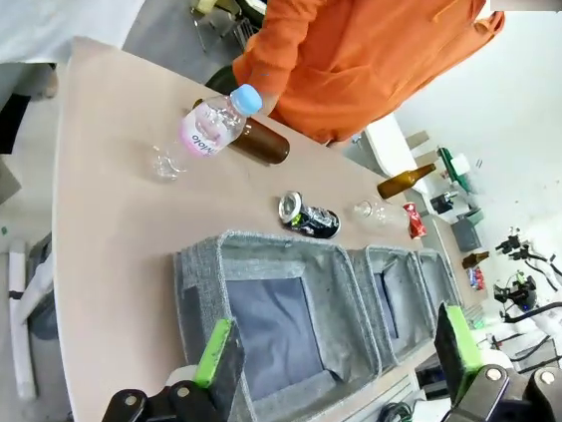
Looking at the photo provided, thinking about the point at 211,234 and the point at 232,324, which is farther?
the point at 211,234

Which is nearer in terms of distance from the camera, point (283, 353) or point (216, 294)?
point (216, 294)

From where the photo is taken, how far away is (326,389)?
499 millimetres

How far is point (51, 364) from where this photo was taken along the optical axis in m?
0.890

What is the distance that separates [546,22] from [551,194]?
5.454ft

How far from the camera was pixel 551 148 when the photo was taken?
2.807 meters

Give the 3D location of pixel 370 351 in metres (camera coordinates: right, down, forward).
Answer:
(0.139, 0.216, 0.518)

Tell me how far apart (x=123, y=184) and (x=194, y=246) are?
0.409ft

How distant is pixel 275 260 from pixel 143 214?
0.207m

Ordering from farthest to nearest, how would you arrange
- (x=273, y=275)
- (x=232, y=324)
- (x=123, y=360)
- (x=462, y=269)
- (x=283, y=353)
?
(x=462, y=269), (x=273, y=275), (x=283, y=353), (x=123, y=360), (x=232, y=324)

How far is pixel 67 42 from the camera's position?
1.378ft

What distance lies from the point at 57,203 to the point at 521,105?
3.812 meters

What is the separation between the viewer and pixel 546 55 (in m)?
2.585

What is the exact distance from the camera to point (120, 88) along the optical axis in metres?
0.460

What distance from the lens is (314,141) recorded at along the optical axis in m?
0.885

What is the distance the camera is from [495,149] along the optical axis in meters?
3.146

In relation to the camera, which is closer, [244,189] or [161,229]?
[161,229]

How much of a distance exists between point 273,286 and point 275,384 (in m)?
0.142

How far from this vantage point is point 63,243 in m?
0.317

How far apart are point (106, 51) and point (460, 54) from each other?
0.745m

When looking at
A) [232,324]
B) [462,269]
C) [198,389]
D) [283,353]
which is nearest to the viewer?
[198,389]

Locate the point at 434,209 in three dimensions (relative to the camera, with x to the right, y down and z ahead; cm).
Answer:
(96.0, -1.8, 211.9)

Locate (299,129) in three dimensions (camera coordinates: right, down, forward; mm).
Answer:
(46, -201, 874)
